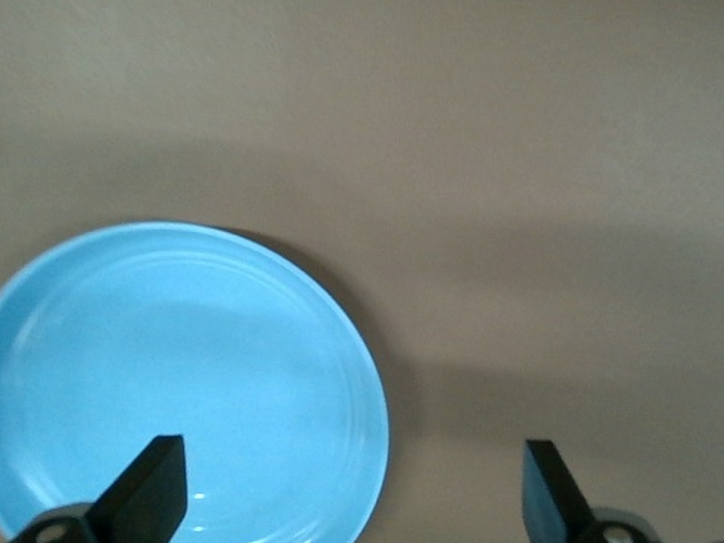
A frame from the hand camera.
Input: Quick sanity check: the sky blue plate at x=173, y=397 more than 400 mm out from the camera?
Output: No.
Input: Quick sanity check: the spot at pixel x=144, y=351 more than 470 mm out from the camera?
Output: No.
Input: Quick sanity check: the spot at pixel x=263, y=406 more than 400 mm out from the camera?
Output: No.
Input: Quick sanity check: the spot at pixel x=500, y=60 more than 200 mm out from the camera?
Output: Yes.
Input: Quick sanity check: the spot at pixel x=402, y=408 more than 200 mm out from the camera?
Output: Yes.
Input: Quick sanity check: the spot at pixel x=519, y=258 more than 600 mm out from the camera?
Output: No.
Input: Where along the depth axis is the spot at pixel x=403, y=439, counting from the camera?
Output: Roughly 295 mm.
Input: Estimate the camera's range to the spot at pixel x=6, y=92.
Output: Roughly 270 mm.
